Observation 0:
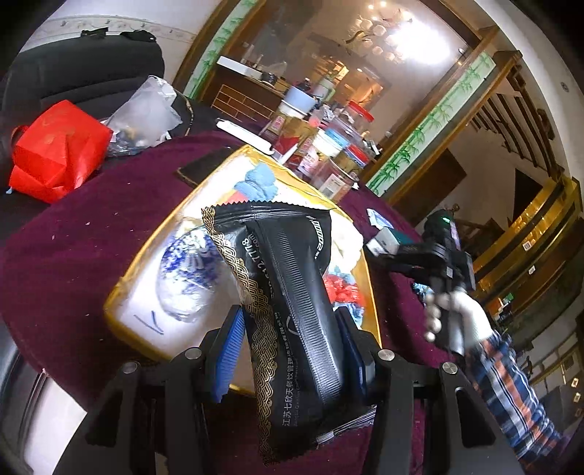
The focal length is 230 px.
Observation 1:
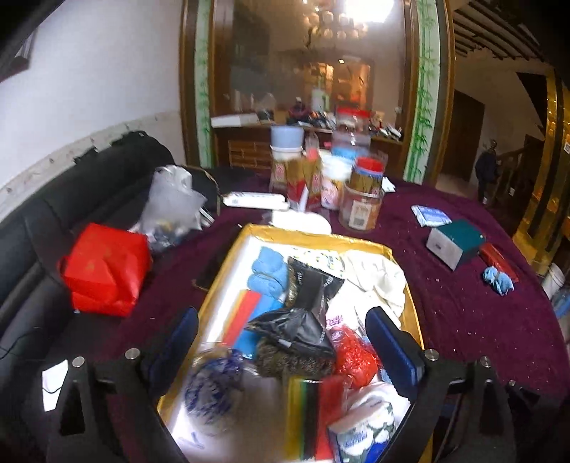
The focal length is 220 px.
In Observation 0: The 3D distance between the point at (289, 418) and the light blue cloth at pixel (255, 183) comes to 25 centimetres.
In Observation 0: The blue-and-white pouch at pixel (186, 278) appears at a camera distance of 14 centimetres.
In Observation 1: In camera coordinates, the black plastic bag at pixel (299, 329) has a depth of 16 centimetres.
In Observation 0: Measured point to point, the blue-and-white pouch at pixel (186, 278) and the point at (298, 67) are 158 centimetres apart.
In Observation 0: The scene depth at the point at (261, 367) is 9 centimetres.
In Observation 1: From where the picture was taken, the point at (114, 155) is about 84 centimetres away.
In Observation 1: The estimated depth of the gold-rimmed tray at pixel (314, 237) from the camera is 32 centimetres.
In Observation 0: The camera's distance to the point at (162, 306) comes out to 14 centimetres.
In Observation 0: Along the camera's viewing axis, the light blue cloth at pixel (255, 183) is 27 centimetres out.
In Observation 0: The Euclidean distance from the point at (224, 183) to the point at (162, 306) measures 17 centimetres.
